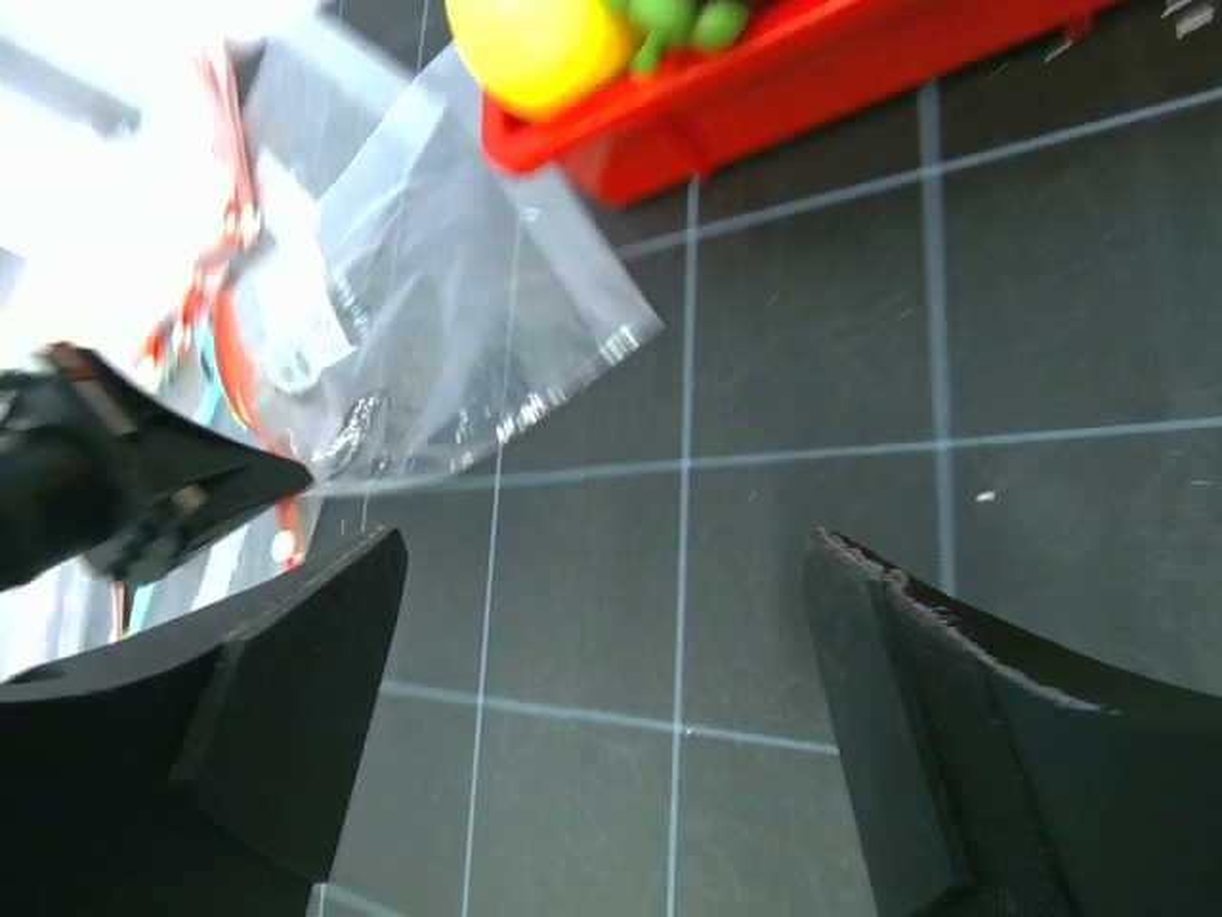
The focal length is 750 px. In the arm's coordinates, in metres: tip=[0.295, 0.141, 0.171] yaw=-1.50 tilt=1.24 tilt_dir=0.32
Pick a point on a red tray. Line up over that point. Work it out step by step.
Red tray: pixel (812, 62)
Spot straight below the gripper: (853, 607)
Error right in the image ≈ 0.020 m (measured parallel to the ground, though from here the point appears left of the landing spot)
Error up in the image ≈ 0.188 m
Image right, in the arm's axes = (cos(yaw), sin(yaw)) = (cos(-1.50), sin(-1.50)) = (0.071, -0.997)
Image up, in the arm's axes = (-sin(yaw), cos(yaw)) = (0.997, 0.071)
Move = error right * image right + error up * image up = 0.020 * (0.071, -0.997) + 0.188 * (0.997, 0.071) = (0.189, -0.007) m
Goal = tip + move = (0.295, 0.141) + (0.189, -0.007) = (0.484, 0.134) m
Length of the move = sqrt(0.189^2 + (-0.007)^2) = 0.189 m
Lined up before moving (within 0.02 m)? 0.189 >= 0.02, so no
